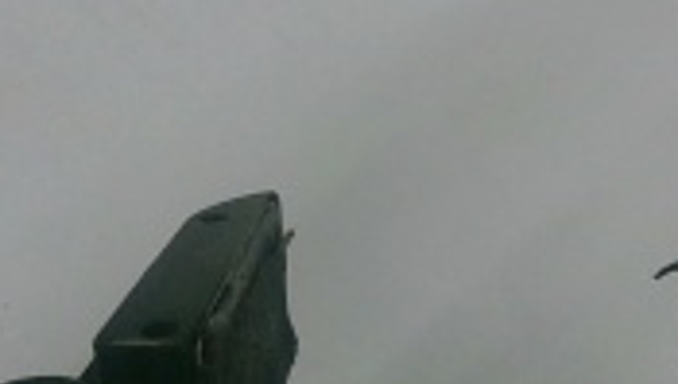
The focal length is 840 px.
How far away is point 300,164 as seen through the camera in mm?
188

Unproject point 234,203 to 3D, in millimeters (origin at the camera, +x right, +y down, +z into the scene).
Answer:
(-12, 2, 106)

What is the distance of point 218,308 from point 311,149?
11.1cm

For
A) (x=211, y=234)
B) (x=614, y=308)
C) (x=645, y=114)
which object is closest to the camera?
(x=211, y=234)

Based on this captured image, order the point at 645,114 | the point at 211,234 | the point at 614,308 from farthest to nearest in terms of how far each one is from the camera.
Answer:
the point at 645,114 → the point at 614,308 → the point at 211,234

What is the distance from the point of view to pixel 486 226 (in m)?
0.179

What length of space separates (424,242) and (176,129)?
0.200 feet

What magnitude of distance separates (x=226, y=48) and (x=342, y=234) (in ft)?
0.182

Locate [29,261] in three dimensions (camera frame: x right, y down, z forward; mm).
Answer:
(-63, 15, 181)

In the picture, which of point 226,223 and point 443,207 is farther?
point 443,207

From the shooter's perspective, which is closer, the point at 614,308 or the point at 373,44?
the point at 614,308

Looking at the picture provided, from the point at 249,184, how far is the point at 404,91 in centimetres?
4.2

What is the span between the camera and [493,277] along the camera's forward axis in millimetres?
174

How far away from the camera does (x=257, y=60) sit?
20.2 cm

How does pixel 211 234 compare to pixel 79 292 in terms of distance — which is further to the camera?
pixel 79 292

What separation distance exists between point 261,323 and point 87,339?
3.57 inches

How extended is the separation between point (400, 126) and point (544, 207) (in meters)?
0.037

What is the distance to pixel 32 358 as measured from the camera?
17.1cm

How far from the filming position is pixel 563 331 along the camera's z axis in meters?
0.167

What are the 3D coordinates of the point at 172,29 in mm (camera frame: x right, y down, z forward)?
(-38, -38, 207)

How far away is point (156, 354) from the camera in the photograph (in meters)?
0.075

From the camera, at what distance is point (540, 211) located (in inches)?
7.10

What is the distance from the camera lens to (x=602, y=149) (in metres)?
0.187
